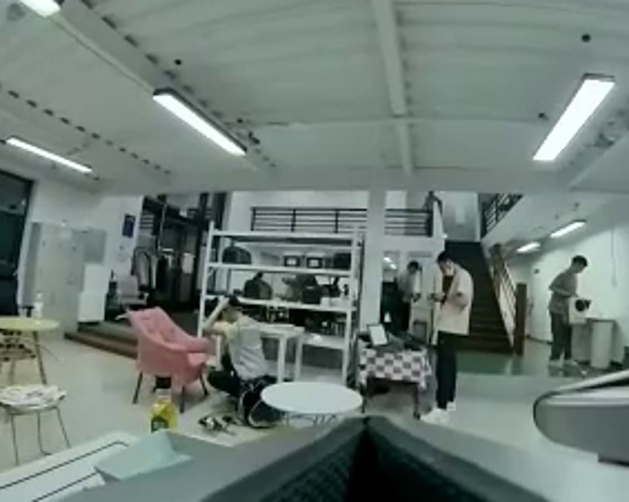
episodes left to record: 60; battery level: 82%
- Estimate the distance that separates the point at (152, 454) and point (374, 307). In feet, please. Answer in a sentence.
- The distance of the point at (152, 454) from point (374, 307) is about 12.7ft.
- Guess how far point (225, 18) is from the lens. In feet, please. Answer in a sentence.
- The distance between the lens and point (225, 18) is 6.6ft.
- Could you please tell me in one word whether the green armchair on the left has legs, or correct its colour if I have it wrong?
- Pink
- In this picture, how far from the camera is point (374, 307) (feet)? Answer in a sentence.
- The picture puts point (374, 307) at a depth of 13.8ft.
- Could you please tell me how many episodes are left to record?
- There are 60 episodes left to record.
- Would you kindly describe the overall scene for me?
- This is a large indoor space with a pale ceiling, long bright lights, white shelving and a staircase towards the back. Several people are around the room, some standing and one low to the floor near the shelves. There are also tables and chairs spread about.
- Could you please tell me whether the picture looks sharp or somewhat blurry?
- The picture looks somewhat soft and blurry, with little fine detail.
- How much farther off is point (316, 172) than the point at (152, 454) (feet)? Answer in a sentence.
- The extra depth of point (316, 172) over the point at (152, 454) is 13.4ft.
